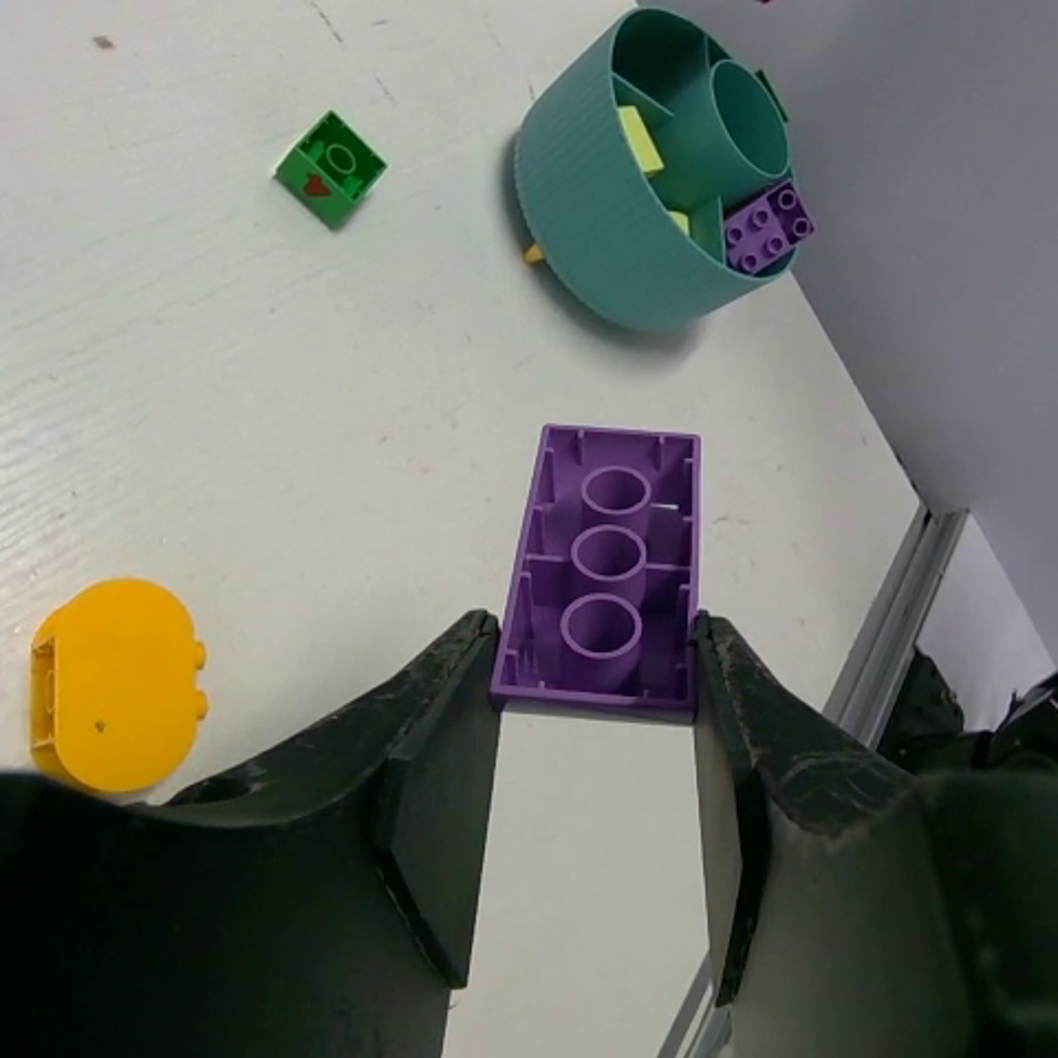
Judging by depth from the camera, is the purple lego at (605,594) farther or closer than the teal bowl at (598,221)? closer
I'm curious, is the purple lego at (605,594) wider than 7cm? no
Where is the purple lego at (605,594) vertically in the frame compared to the teal bowl at (598,221), up or down? down
